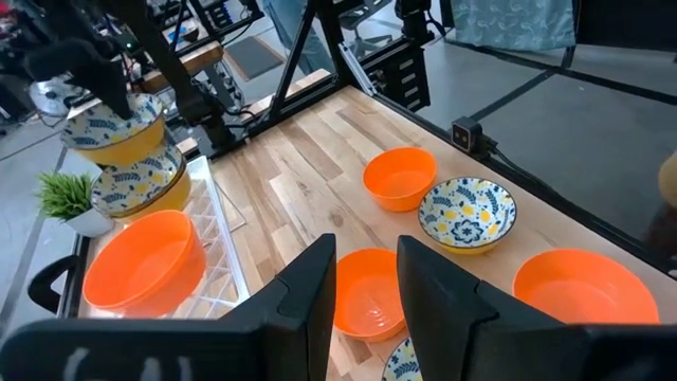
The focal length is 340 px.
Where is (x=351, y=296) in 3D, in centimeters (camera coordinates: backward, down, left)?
(-45.8, 13.8, -1.5)

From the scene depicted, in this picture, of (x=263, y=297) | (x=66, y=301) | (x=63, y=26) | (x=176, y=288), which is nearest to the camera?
(x=263, y=297)

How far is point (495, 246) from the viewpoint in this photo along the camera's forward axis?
45.5 cm

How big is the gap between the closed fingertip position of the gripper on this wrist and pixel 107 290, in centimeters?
35.3

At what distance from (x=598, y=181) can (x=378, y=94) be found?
121.3 centimetres

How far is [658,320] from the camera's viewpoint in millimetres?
317

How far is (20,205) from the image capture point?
3230 millimetres

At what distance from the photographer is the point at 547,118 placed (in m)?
1.86

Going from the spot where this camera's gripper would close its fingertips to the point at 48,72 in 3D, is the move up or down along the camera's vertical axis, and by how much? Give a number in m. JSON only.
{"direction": "up", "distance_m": 0.149}

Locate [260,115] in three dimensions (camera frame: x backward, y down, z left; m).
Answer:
(-0.912, -0.208, 0.213)

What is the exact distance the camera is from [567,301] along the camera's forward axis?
36.7cm

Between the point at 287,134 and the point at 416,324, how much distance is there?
811mm

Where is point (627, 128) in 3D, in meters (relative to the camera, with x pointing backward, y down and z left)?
(-1.626, -0.313, -1.379)

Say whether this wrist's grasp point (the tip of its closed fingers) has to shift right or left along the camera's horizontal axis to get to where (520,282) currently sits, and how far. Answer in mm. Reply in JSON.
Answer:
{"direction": "right", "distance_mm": 188}

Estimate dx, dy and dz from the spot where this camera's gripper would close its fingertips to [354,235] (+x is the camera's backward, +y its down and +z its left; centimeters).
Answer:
(-44.4, 4.8, -1.3)

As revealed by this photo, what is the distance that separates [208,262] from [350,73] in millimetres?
667

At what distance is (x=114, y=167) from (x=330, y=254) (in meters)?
0.47

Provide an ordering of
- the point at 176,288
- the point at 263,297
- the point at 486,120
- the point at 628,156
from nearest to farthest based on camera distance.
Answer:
the point at 263,297, the point at 176,288, the point at 628,156, the point at 486,120

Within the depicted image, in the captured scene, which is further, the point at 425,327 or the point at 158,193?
the point at 158,193

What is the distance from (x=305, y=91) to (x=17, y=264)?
2.88 m

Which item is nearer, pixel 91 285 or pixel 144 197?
pixel 91 285

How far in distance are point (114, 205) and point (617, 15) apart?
2.52 meters

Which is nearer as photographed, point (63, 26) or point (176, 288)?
point (176, 288)

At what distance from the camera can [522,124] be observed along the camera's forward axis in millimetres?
1888

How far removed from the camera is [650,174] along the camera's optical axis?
4.652 ft

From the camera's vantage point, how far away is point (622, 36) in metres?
1.91

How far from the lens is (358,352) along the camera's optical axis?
0.41 meters
